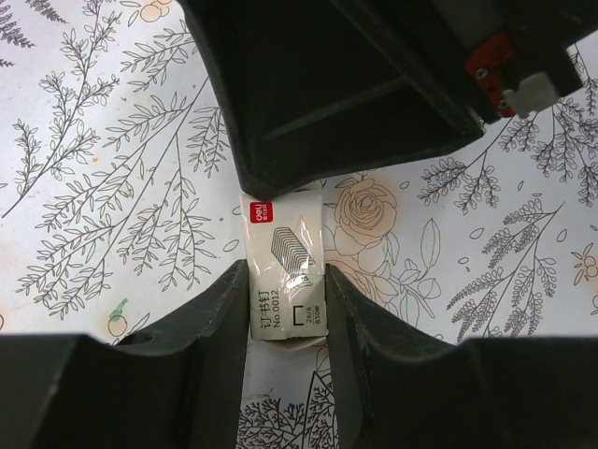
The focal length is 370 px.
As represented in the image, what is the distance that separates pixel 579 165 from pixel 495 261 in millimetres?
58

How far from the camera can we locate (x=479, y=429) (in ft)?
0.11

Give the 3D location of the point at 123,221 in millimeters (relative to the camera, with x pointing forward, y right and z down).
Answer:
(155, -71, -3)

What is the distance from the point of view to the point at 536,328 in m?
0.15

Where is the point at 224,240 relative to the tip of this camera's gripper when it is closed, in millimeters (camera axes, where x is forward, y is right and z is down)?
(5, -27, -13)

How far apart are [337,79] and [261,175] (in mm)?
45

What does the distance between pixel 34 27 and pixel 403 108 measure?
0.579 feet

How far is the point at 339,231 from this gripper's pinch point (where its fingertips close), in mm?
28

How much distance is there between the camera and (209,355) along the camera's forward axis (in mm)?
74

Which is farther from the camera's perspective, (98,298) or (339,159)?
(98,298)

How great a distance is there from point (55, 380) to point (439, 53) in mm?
70

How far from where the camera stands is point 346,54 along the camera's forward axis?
0.249ft

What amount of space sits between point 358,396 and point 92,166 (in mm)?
144

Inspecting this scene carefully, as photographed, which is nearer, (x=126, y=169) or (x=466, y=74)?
(x=466, y=74)

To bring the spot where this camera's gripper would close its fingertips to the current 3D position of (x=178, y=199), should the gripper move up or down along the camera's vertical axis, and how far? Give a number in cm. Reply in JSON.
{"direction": "up", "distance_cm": 3.0}

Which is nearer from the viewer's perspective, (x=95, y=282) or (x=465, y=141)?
(x=465, y=141)

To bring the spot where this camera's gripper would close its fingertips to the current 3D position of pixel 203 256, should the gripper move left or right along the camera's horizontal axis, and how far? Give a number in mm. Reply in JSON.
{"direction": "left", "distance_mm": 36}

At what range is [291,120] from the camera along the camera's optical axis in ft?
0.31

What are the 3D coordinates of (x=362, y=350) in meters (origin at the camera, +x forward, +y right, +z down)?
(0.071, 0.014, 0.024)

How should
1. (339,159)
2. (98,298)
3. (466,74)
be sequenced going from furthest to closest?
1. (98,298)
2. (339,159)
3. (466,74)

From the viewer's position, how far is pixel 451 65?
6.4cm

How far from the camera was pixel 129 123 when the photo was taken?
16.0 centimetres

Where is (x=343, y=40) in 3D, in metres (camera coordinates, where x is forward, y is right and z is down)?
(0.074, 0.010, -0.038)

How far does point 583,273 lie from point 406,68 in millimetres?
144

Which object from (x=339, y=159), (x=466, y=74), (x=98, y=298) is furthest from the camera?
(x=98, y=298)

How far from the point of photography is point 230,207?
0.16 meters

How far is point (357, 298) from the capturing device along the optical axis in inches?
4.06
